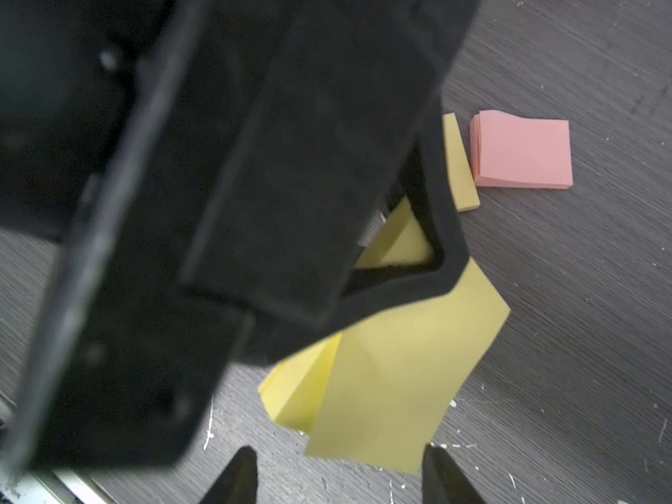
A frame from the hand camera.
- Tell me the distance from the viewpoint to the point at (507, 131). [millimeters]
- 266 millimeters
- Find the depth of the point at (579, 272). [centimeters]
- 25.8 centimeters
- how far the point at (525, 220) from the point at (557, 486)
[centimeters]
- 17.8 centimeters
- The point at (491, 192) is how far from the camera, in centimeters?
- 27.3 centimeters
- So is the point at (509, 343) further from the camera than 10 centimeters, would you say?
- yes
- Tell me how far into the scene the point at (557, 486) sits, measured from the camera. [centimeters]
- 23.1 centimeters
